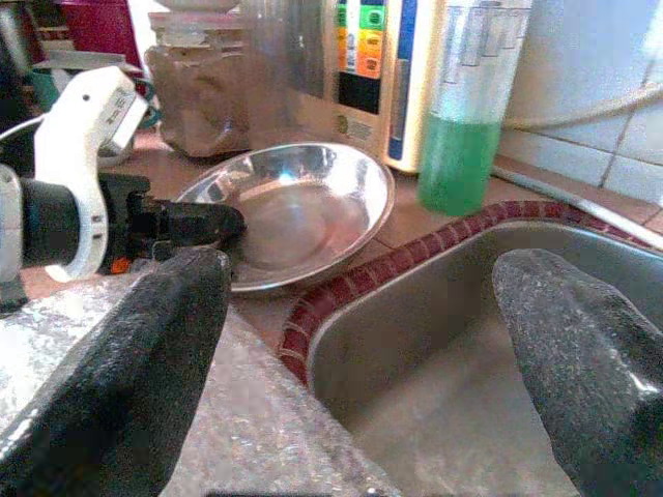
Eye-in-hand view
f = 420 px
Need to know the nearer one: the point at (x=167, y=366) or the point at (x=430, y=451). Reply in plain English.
The point at (x=167, y=366) is nearer the lens.

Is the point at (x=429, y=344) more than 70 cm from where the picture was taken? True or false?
false

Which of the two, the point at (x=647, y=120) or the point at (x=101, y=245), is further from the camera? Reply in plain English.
The point at (x=647, y=120), it's more distant.

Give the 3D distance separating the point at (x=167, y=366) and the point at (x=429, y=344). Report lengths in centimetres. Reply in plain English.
My estimate is 33.0 cm.

